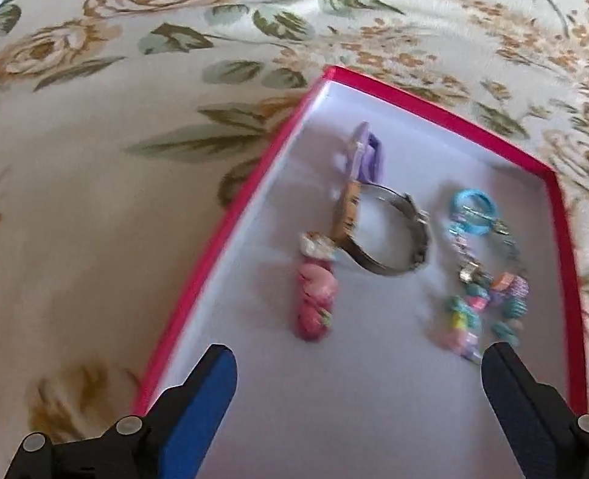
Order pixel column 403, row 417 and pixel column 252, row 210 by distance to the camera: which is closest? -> pixel column 403, row 417
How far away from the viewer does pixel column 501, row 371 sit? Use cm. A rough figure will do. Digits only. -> 9
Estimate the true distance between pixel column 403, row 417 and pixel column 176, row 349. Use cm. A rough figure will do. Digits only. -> 12
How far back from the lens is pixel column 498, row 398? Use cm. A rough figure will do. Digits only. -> 9
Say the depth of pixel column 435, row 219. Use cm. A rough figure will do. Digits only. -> 26
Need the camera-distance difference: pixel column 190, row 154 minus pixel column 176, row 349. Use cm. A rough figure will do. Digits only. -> 9
